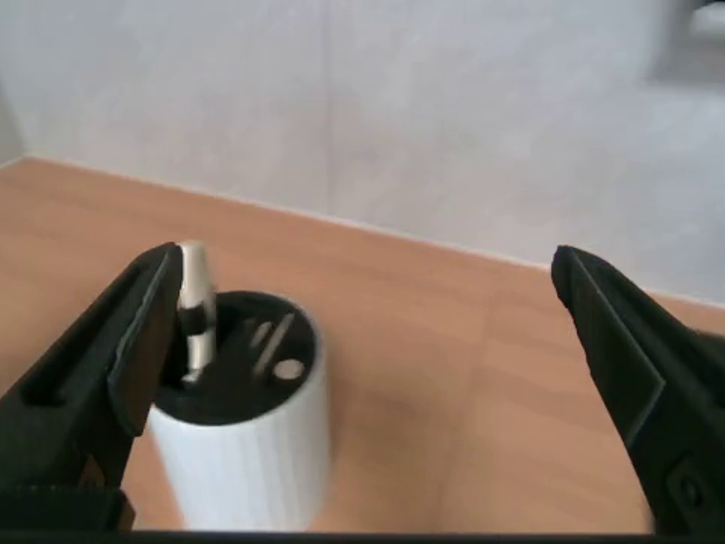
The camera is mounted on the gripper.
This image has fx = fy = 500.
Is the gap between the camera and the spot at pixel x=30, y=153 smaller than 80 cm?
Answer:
nope
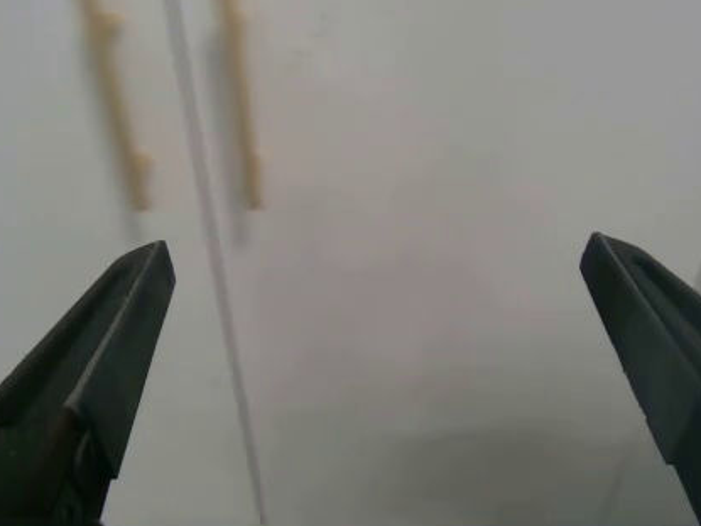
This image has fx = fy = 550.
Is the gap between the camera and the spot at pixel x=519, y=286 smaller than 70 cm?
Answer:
yep
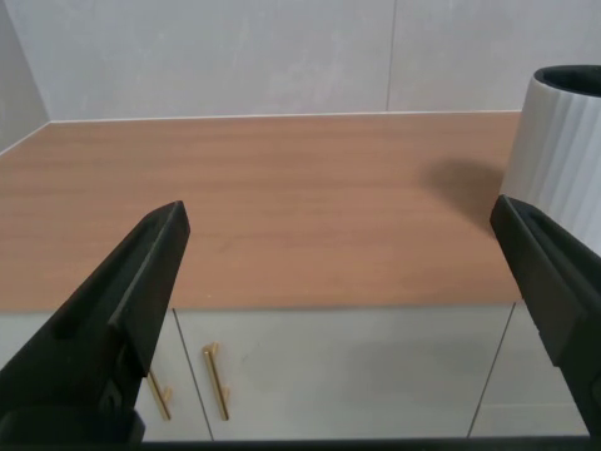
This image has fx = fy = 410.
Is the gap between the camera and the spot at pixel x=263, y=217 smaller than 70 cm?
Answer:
yep
